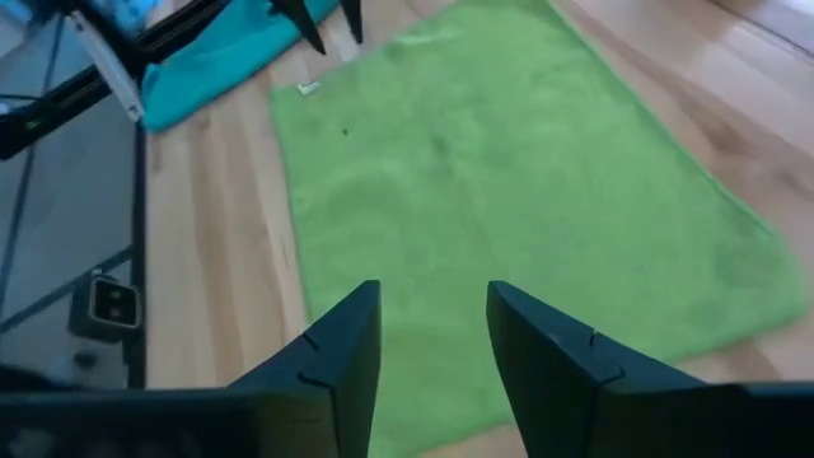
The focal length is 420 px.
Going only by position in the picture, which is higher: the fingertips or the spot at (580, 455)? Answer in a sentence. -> The fingertips are higher in the picture.
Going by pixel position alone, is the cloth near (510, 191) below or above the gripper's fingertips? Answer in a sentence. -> In the camera image, the cloth near (510, 191) is above the gripper's fingertips.
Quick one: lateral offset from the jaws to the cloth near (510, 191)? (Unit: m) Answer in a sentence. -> The lateral move that lines the hand up with the cloth near (510, 191) is 0.071 m right.
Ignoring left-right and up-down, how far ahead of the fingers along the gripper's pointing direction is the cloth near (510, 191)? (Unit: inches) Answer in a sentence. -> Looking down the gripper's axis, the fingertips are behind the cloth near (510, 191) by 8.3 in.
